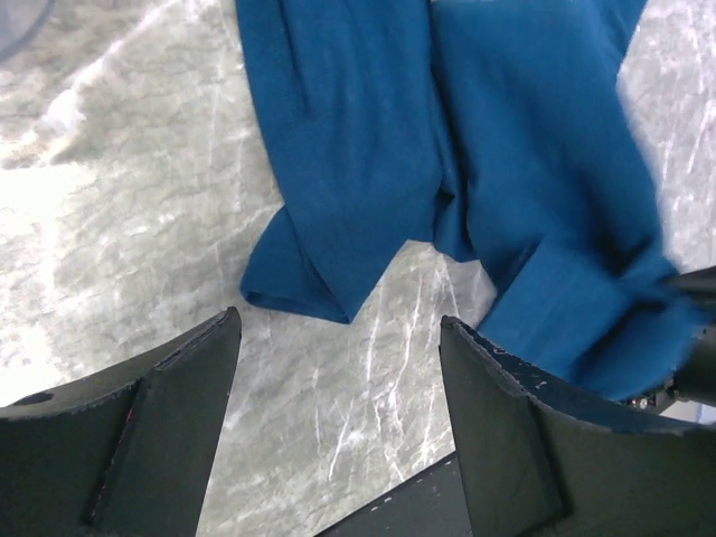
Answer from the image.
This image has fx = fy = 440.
Operator: Can you confirm the blue cloth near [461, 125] lies to the right of the end effector? Yes or no?
Robot: yes
Operator: Would the gripper still be short of the blue cloth after advancing 2 inches in the direction it points? Yes or no?
Robot: yes
